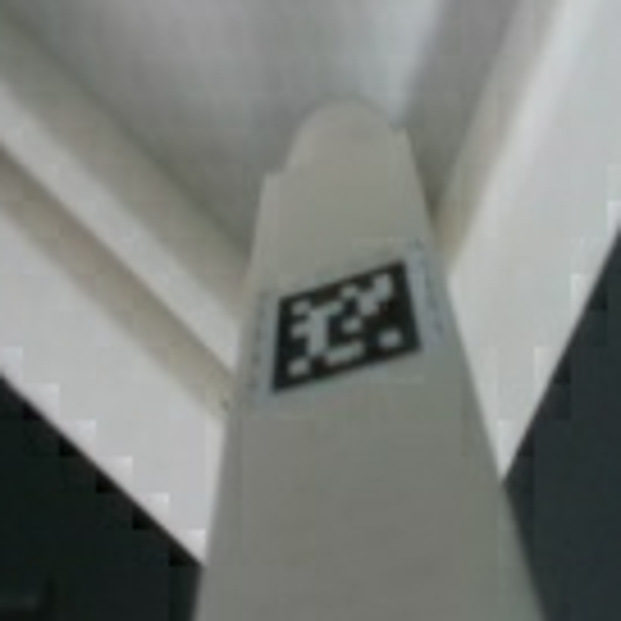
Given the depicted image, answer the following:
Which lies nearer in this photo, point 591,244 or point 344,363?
point 344,363

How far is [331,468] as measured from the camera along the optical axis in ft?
0.26

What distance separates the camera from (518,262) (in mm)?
155

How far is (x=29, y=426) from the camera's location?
195 mm

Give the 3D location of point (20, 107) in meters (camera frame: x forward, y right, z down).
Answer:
(0.150, -0.060, -0.024)

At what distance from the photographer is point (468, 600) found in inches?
2.51

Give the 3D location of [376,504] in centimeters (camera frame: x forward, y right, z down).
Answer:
(7.4, 0.7, 1.1)

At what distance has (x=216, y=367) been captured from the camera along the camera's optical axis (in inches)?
6.28

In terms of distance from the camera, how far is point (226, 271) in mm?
169

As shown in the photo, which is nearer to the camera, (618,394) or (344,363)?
(344,363)

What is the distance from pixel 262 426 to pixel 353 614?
0.03 m

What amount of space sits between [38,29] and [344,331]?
0.353ft

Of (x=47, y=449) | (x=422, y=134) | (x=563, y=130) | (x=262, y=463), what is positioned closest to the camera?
(x=262, y=463)

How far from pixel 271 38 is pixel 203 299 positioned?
4.1cm

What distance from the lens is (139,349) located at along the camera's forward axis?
0.514 ft

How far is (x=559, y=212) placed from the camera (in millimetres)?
152

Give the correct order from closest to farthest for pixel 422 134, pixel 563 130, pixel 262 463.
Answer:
pixel 262 463 → pixel 563 130 → pixel 422 134

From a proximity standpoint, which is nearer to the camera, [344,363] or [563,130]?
[344,363]

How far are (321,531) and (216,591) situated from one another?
0.036ft

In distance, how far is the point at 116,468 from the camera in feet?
0.53

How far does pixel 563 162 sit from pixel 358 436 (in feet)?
0.28

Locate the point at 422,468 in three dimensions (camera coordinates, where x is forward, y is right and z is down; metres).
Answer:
(0.077, 0.012, 0.009)
